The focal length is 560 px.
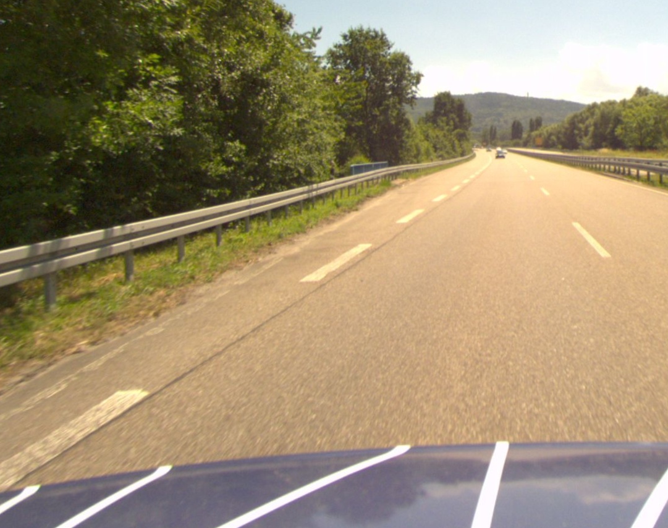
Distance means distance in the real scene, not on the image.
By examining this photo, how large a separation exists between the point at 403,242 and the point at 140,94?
5.36 meters

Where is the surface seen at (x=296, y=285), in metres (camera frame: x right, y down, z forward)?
(-0.38, 0.26, 7.98)

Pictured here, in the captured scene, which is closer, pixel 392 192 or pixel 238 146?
pixel 238 146

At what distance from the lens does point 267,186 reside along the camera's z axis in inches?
623

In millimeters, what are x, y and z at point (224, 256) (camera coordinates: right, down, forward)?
(-1563, -162, 9920)

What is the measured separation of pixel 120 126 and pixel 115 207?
6.72 feet

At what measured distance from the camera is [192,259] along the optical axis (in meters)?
10.5

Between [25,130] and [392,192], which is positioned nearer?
[25,130]

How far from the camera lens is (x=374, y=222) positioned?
47.9ft

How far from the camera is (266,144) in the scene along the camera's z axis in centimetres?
1549

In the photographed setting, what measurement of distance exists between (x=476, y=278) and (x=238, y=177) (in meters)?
7.21

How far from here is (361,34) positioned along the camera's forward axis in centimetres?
4367

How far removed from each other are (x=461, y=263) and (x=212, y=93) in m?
7.63

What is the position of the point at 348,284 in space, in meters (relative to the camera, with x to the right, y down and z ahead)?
(0.26, 0.26, 7.75)

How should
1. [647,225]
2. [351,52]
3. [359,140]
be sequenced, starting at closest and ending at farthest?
[647,225]
[351,52]
[359,140]

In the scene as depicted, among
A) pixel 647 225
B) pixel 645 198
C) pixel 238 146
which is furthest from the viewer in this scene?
pixel 645 198

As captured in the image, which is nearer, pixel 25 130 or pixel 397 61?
pixel 25 130

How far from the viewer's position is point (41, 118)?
7761 mm

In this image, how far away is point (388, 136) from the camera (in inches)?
1750

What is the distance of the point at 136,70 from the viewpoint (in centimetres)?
801

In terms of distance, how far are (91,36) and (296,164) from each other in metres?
8.97

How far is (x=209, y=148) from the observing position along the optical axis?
40.5 feet

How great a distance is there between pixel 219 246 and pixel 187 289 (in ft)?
10.5
